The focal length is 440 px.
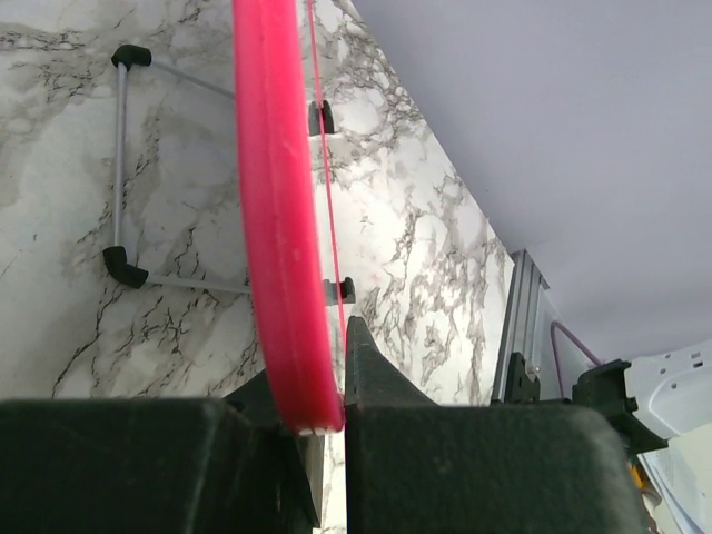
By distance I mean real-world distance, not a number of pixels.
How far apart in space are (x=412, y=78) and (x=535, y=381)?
444 mm

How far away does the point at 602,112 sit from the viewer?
547 mm

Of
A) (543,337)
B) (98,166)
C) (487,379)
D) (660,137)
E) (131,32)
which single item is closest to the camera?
(98,166)

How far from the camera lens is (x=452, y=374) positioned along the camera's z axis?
45.4 centimetres

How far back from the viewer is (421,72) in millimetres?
585

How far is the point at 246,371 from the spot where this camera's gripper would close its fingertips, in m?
0.15

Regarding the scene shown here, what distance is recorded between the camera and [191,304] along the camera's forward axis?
25.9 centimetres

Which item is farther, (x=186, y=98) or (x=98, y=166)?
(x=186, y=98)

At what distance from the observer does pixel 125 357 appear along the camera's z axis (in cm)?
22.2

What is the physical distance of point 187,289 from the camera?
260 mm

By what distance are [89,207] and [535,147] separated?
55.6 centimetres

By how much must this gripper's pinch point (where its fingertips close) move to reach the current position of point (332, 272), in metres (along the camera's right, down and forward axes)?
(-0.016, -0.019, 0.212)

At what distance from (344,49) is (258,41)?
1.595ft

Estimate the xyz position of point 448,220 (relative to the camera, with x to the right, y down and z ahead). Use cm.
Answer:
(11.4, -6.5, 55.4)

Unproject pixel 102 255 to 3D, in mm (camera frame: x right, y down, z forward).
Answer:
(-136, -9, 229)

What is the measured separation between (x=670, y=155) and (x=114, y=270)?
2.081 ft

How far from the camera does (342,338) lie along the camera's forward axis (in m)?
0.12

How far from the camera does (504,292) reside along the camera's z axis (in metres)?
0.62

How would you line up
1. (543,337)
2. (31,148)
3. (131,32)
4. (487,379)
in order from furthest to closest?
(543,337) → (487,379) → (131,32) → (31,148)

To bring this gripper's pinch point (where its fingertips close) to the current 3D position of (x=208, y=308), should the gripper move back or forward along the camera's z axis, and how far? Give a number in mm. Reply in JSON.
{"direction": "forward", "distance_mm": 117}

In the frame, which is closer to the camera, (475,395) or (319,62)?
(319,62)

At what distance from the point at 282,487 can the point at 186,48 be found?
338 mm

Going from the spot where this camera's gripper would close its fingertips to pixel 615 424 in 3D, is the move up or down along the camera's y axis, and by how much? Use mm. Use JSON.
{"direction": "down", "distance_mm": 131}

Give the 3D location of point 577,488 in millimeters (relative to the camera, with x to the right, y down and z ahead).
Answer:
(16, 16, 31)

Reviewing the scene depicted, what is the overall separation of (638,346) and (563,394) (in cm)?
21.0

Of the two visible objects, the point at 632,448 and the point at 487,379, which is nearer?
the point at 632,448

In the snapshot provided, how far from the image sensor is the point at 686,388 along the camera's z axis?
0.39m
